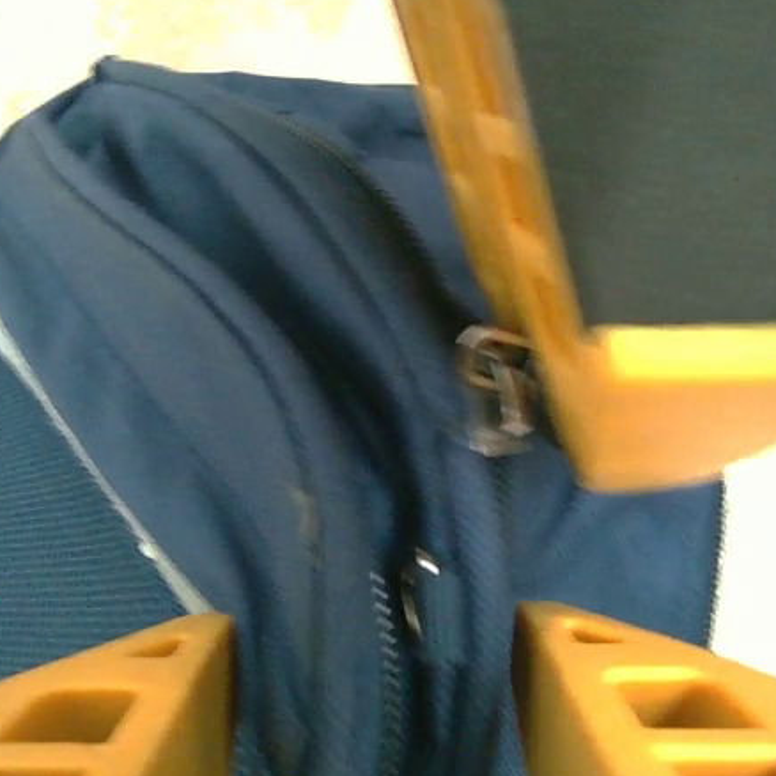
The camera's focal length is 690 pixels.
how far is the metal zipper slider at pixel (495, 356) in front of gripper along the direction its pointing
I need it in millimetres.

I'd say 12 millimetres.

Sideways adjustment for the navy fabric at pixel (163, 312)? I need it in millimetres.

I'd say 34 millimetres to the left.

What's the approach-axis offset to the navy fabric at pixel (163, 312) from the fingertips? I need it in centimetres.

The navy fabric at pixel (163, 312): 3.9 centimetres.

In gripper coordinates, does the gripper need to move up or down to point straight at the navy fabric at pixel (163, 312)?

To aim directly at the navy fabric at pixel (163, 312), the end effector must shift, in its own frame, up.

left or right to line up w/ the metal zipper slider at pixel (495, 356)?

Right, judging by the image.

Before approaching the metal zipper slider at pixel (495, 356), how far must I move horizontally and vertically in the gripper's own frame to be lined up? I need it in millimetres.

It's 16 millimetres to the right and 36 millimetres up.

